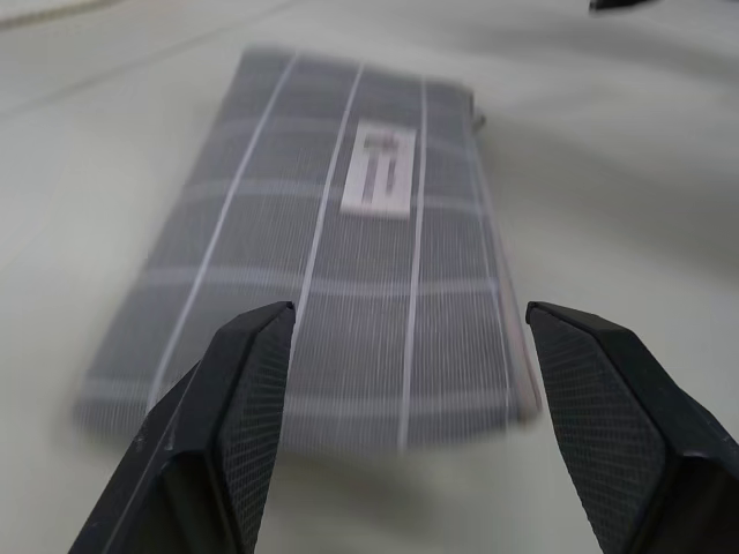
Relative to the camera, pixel (400, 346) sits at a depth of 13.2 cm.
For pixel (328, 144) versus pixel (408, 320), closer to the camera is pixel (408, 320).
The actual distance between pixel (408, 320) and pixel (142, 383) is close to 7.6 cm.
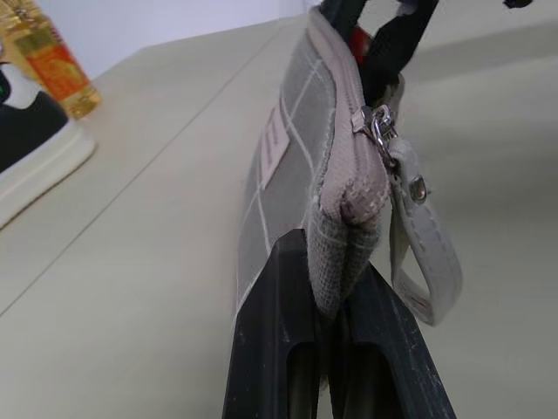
Relative to the camera, pixel (72, 168) sits at a depth of 35.9 cm.
For pixel (78, 217) versus pixel (57, 192), closer to the camera is pixel (78, 217).
The actual distance between pixel (78, 217) and pixel (200, 103) is close to 19.0 cm.
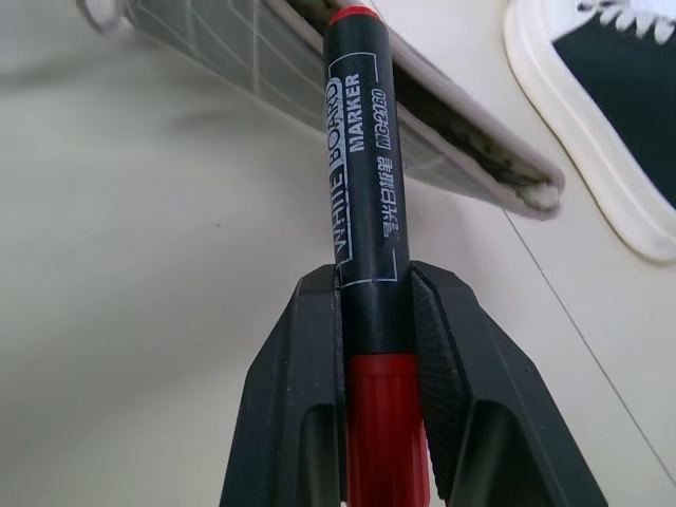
Relative to the camera, pixel (525, 64) sits at a depth of 33.7 cm.
For pixel (411, 358) versus pixel (579, 31), closer to the camera is pixel (411, 358).
The actual distance between pixel (465, 400) and pixel (525, 64) is close to 35.5 cm.
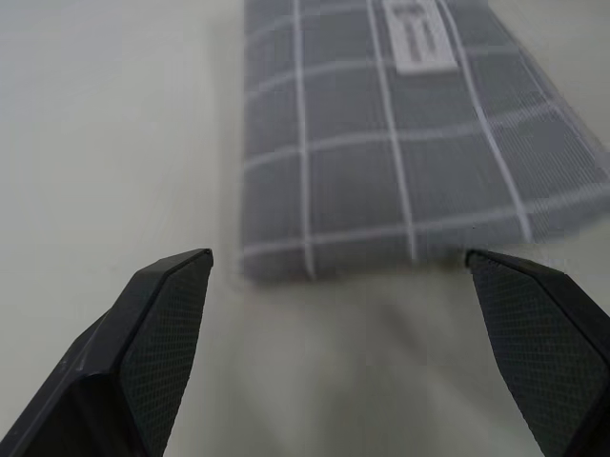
Relative to the camera, pixel (312, 290) sits at a depth of 12.0 cm.
The actual distance between pixel (312, 290) and pixel (296, 440) is close to 4.3 cm.
